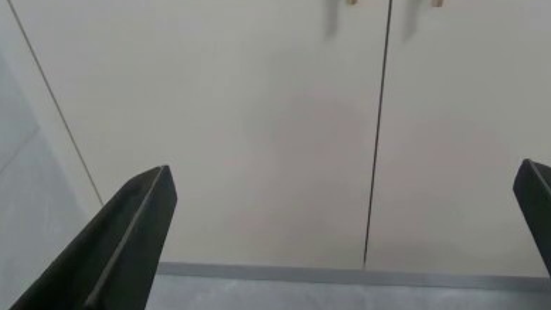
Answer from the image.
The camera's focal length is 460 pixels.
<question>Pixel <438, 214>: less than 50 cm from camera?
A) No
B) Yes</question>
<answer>A</answer>
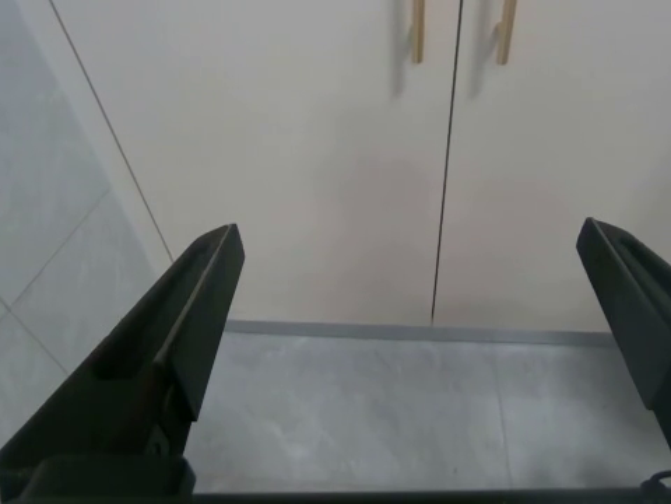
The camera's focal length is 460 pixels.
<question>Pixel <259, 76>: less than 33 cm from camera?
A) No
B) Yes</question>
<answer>A</answer>
